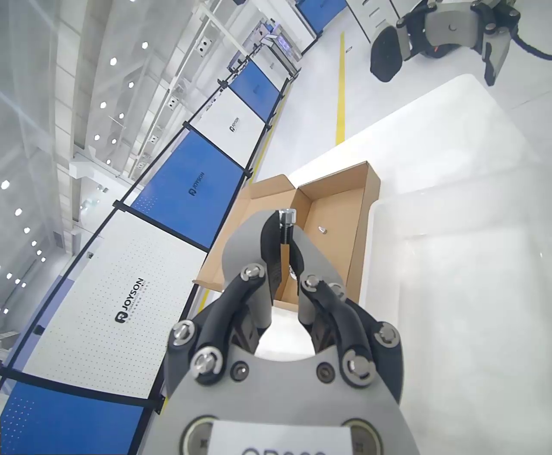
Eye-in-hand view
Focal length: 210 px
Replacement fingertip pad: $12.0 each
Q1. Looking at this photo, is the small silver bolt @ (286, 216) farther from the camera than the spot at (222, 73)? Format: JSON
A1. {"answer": false}

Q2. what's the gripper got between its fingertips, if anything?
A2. a small silver metal part

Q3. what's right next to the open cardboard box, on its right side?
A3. A white plastic bin is to the right of the cardboard box.

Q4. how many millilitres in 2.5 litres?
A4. 2500 mL

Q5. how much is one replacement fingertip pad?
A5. $12.0

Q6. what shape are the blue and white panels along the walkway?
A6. They're flat rectangular panels.

